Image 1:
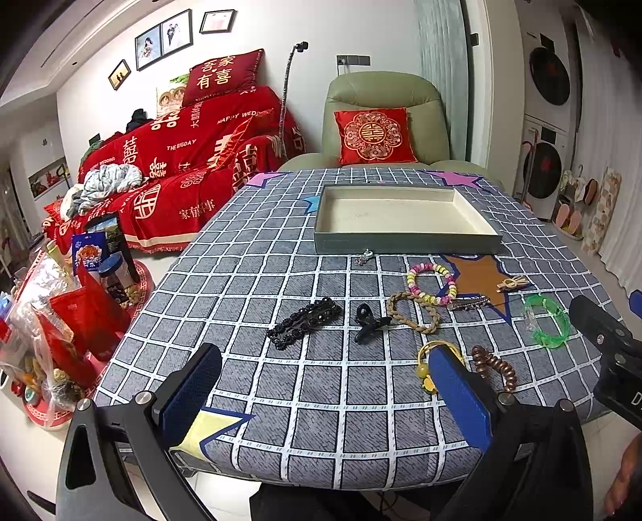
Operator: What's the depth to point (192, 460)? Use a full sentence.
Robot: The estimated depth of point (192, 460) from the camera is 15.0cm.
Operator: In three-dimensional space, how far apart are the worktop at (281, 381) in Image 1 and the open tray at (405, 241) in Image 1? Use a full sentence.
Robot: The actual distance between the worktop at (281, 381) in Image 1 and the open tray at (405, 241) in Image 1 is close to 24.3cm.
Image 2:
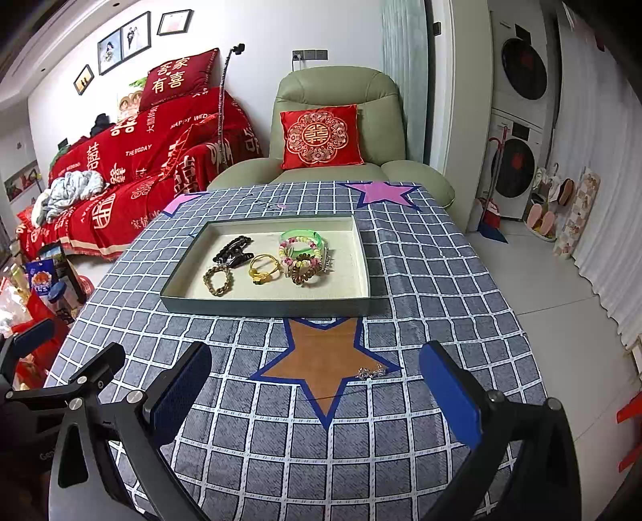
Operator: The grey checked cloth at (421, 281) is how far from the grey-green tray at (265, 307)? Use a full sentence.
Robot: The straight-line distance between the grey-green tray at (265, 307) and the grey checked cloth at (421, 281) is 23.6cm.
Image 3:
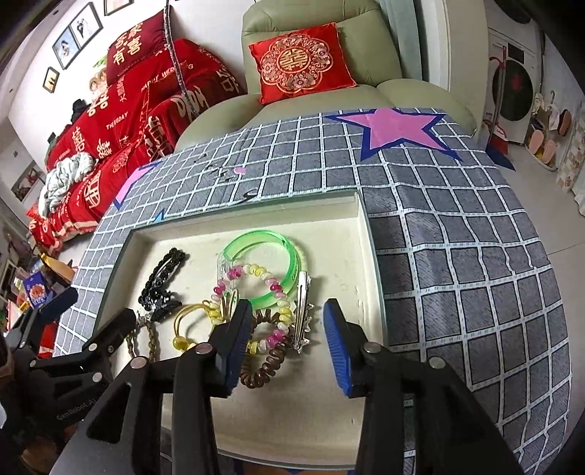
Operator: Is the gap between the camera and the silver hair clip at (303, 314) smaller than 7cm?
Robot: No
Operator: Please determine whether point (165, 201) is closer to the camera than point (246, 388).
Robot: No
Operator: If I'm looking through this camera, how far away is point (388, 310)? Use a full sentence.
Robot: Measured from the camera, point (388, 310) is 16.0cm away.
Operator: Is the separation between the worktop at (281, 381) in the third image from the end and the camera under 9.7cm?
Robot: No
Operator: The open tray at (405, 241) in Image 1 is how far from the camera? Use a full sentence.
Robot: From the lens, the open tray at (405, 241) in Image 1 is about 33.0cm away.
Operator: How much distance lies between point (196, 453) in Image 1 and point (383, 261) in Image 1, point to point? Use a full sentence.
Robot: From point (196, 453) in Image 1 to point (383, 261) in Image 1 it is 31.3cm.
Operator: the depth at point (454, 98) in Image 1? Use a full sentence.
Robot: The range from the camera to point (454, 98) in Image 1 is 107.9cm.
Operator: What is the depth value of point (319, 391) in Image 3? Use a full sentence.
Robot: The estimated depth of point (319, 391) in Image 3 from the camera is 13.9cm.
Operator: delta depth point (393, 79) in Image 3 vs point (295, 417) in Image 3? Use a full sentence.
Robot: Along the viewing axis, point (393, 79) in Image 3 lies beyond point (295, 417) in Image 3 by 59.3cm.
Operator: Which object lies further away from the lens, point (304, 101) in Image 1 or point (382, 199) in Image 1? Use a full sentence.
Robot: Comparing point (304, 101) in Image 1 with point (382, 199) in Image 1, the object at greater depth is point (304, 101) in Image 1.
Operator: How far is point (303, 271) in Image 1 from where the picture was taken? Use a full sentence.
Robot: The picture puts point (303, 271) in Image 1 at a depth of 32.8cm.
